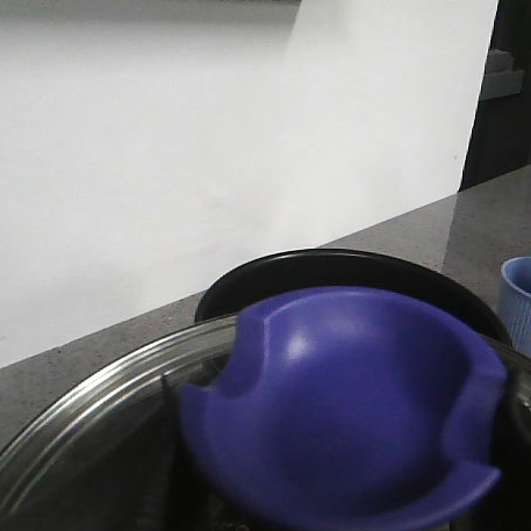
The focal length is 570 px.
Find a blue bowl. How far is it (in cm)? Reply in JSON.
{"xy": [342, 424], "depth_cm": 11.3}
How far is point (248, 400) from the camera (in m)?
0.111
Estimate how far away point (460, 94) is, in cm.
77.8
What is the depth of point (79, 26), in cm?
39.8
